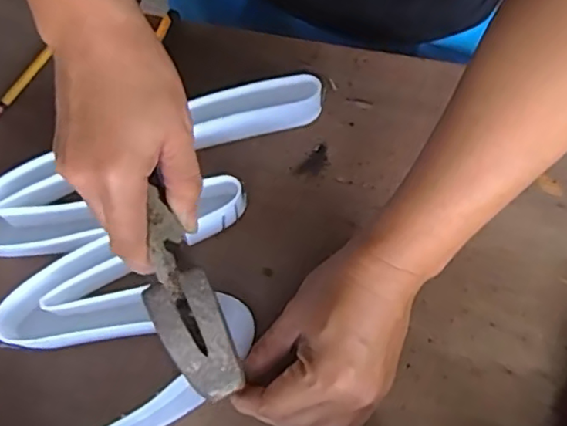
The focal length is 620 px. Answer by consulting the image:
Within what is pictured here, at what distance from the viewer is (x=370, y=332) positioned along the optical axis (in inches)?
14.98

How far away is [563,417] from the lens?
0.420 metres

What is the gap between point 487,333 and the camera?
0.443 meters

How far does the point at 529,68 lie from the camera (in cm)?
32.0

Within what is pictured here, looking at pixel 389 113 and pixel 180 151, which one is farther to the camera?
pixel 389 113

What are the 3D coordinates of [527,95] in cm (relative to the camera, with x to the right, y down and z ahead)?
(12.8, -6.2, 32.3)

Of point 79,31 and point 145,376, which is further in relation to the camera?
point 145,376

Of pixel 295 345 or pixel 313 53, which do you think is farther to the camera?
pixel 313 53

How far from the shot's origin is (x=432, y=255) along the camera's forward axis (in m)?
0.384

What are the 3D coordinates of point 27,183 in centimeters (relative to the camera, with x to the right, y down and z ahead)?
(-19.0, -2.3, 45.2)

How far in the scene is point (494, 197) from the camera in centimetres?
35.8

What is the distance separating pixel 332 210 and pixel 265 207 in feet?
0.168

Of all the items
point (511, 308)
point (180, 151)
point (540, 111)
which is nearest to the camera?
point (540, 111)

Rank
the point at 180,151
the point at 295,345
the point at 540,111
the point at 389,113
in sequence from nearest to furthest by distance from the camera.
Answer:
the point at 540,111, the point at 180,151, the point at 295,345, the point at 389,113

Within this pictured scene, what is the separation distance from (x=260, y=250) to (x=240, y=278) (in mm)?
26

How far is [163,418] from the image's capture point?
427mm

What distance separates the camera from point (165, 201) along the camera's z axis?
37.4 cm

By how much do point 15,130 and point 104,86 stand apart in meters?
0.209

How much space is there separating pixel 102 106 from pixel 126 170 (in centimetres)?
3.8

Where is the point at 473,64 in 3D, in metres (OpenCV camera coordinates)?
(0.111, -0.088, 0.358)

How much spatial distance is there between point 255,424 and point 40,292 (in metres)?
0.173

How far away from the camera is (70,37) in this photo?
1.108 feet

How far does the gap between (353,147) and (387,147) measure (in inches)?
1.06
